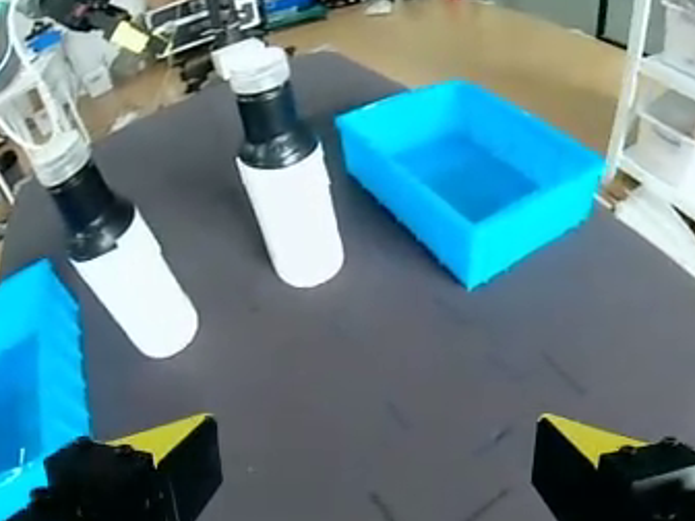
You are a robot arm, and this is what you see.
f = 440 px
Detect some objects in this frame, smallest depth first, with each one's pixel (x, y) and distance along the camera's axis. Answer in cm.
1. white bottle: [112, 244], 24.6 cm
2. white bottle: [280, 162], 28.8 cm
3. blue plastic bin: [482, 182], 45.6 cm

